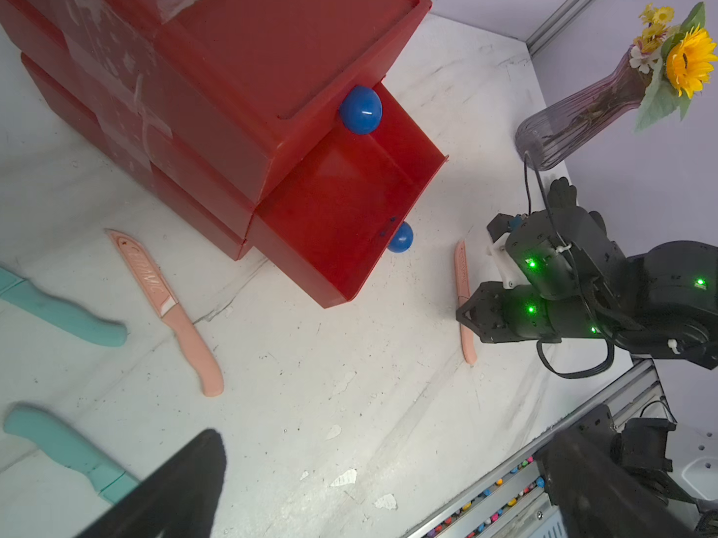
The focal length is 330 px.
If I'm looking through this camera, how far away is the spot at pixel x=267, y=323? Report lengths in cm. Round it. 36 cm
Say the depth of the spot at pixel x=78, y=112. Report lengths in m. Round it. 0.28 m
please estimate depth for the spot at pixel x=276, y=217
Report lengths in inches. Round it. 11 in
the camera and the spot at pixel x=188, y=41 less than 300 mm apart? yes
